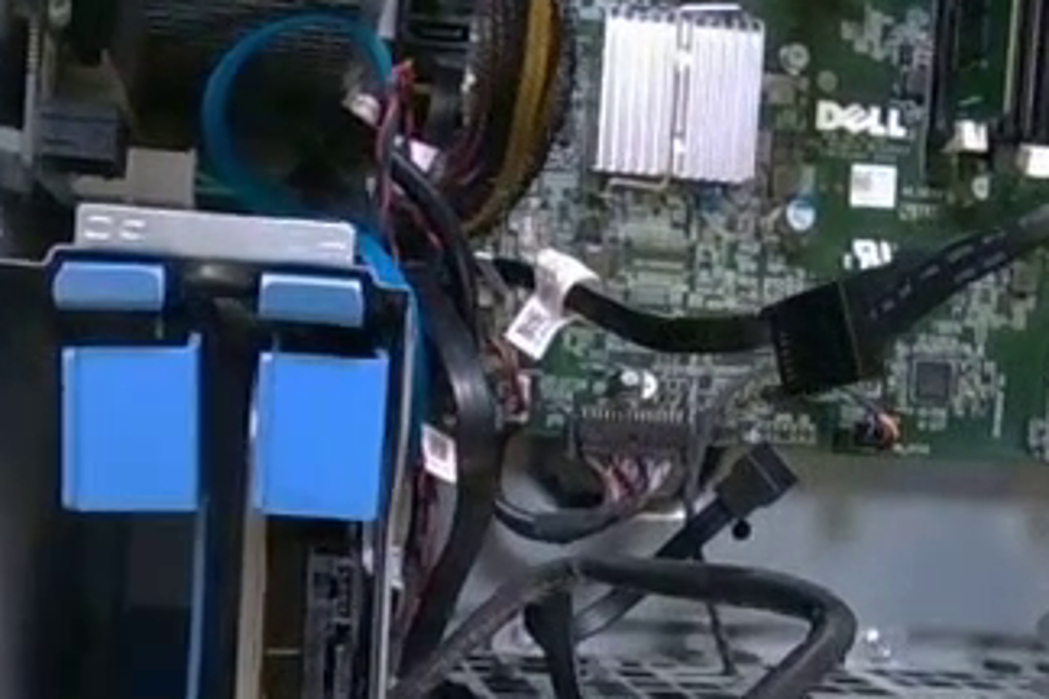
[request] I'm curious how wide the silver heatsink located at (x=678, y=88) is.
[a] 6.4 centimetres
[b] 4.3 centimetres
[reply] [b]
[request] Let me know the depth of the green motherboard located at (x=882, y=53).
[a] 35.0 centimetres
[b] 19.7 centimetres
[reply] [a]
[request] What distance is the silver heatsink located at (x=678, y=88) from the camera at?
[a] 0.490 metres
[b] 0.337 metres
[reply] [b]
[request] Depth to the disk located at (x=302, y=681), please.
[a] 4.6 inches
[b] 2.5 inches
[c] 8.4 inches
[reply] [c]
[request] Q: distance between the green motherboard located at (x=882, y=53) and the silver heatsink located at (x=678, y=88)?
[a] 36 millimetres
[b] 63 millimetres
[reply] [b]
